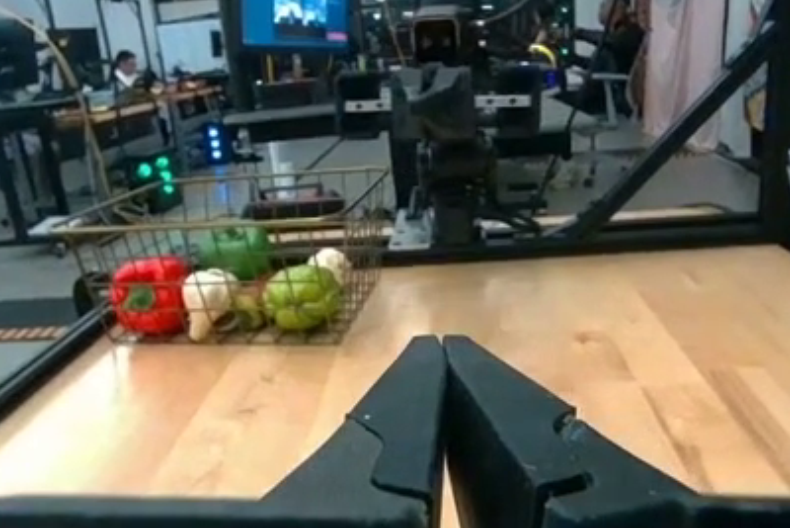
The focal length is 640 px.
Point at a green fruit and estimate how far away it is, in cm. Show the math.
Position in the image: (305, 289)
Edges: (263, 297), (340, 297)
Size in the image = 340 − 263 = 77 px
True size ≈ 7.2 cm
Distance = focal length × true size ÷ size in the image = 640 × 7.2 ÷ 77 = 59.8 cm
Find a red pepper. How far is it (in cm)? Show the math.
Position in the image: (147, 295)
Edges: (149, 258), (149, 335)
Size in the image = 335 − 258 = 77 px
True size ≈ 7.5 cm
Distance = focal length × true size ÷ size in the image = 640 × 7.5 ÷ 77 = 62.3 cm
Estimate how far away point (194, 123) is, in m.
5.765
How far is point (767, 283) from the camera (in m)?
0.626
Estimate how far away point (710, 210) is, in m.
0.845
